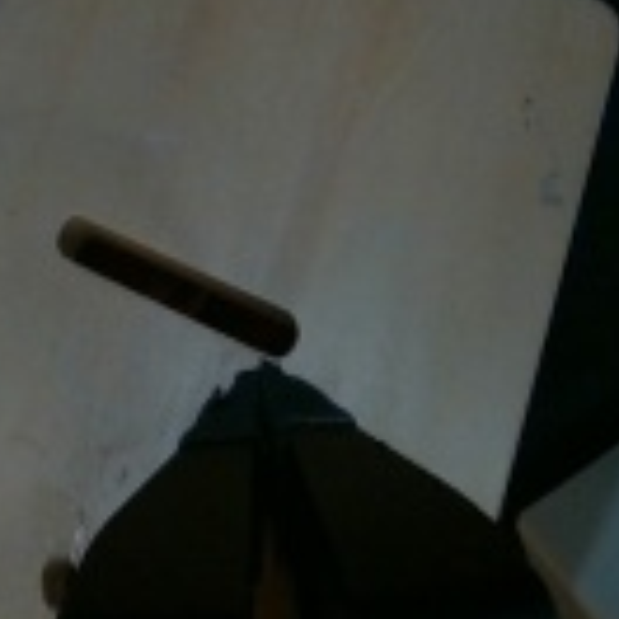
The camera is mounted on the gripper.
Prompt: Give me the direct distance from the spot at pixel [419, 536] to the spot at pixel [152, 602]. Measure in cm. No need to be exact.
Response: 3

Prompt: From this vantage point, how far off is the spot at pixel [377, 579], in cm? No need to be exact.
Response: 8

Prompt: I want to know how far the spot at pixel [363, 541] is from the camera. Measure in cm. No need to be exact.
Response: 9

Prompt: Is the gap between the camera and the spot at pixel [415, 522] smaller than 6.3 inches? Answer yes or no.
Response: yes

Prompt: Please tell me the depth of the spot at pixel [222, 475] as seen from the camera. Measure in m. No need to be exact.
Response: 0.10

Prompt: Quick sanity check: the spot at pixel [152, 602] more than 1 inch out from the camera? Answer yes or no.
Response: yes

